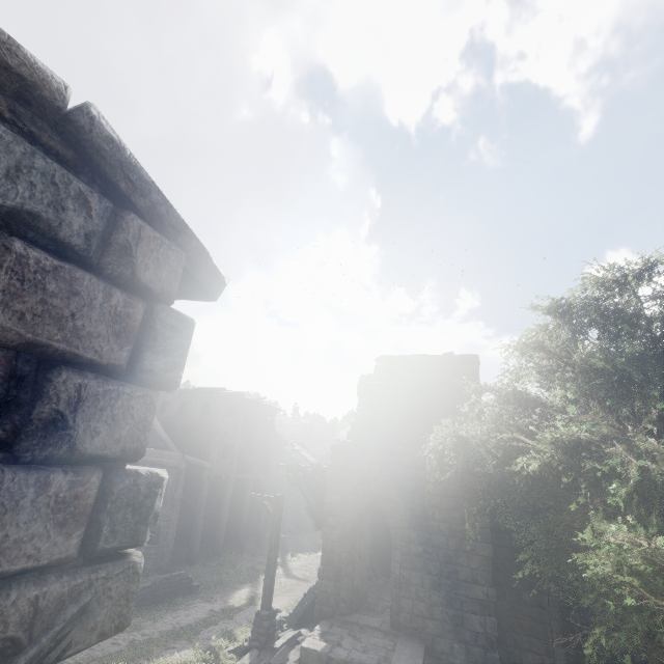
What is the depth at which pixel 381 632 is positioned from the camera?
11188 millimetres

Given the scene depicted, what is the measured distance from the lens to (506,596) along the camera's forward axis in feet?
37.6

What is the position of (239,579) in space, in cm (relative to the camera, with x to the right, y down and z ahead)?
(-510, 1359, 1823)

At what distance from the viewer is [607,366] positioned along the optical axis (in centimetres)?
625

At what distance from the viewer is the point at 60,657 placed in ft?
4.51

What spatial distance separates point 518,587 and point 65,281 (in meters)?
15.4

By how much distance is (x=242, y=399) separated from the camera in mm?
25312

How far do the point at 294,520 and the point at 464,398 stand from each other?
90.3ft

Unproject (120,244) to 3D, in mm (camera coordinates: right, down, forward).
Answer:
(-1081, -449, 1700)

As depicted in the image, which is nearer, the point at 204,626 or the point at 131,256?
the point at 131,256

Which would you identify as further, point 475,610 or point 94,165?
point 475,610

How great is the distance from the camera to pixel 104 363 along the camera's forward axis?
1611 mm

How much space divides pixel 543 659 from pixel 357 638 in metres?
5.98

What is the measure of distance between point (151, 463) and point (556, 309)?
19703mm

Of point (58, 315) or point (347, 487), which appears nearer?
point (58, 315)

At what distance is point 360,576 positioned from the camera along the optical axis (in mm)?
12781

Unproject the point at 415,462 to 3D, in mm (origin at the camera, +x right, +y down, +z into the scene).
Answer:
(3229, 5034, 12836)

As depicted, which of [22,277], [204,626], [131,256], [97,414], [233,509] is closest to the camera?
[22,277]

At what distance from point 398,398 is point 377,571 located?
7918 mm

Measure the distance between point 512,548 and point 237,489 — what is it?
21601 millimetres

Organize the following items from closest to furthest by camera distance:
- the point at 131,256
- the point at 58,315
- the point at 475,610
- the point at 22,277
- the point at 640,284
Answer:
the point at 22,277
the point at 58,315
the point at 131,256
the point at 640,284
the point at 475,610

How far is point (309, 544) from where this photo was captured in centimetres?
2880

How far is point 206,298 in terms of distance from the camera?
2373 mm
